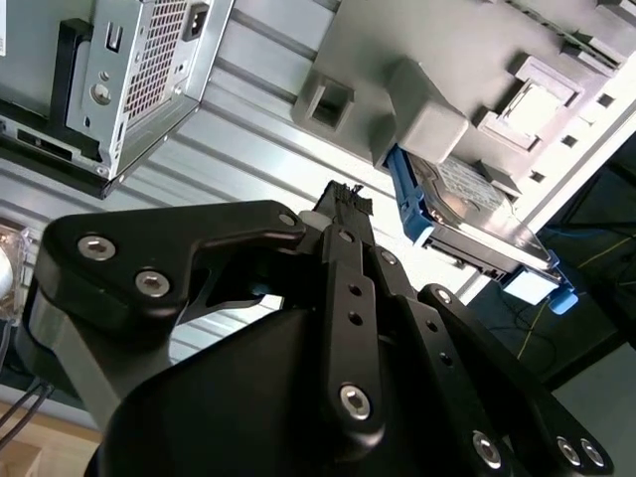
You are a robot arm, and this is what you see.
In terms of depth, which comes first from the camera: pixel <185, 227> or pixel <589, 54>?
pixel <185, 227>

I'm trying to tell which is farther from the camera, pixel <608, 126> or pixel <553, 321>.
pixel <553, 321>

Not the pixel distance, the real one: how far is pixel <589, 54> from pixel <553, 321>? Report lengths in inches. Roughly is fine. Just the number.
59

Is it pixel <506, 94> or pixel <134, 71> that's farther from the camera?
pixel <506, 94>

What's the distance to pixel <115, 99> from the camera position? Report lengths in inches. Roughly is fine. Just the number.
7

